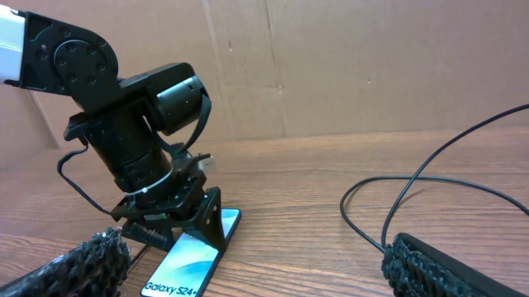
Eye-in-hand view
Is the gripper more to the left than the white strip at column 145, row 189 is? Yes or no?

No.

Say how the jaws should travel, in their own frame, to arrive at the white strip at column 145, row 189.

Shift 119 mm left, 81 mm down and 158 mm forward.

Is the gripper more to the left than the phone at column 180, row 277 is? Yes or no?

No.

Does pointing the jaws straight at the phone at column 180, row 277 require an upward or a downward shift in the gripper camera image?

Go down to aim at the phone at column 180, row 277.

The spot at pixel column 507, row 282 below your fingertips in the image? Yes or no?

Yes.

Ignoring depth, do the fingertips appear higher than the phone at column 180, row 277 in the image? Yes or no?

Yes.

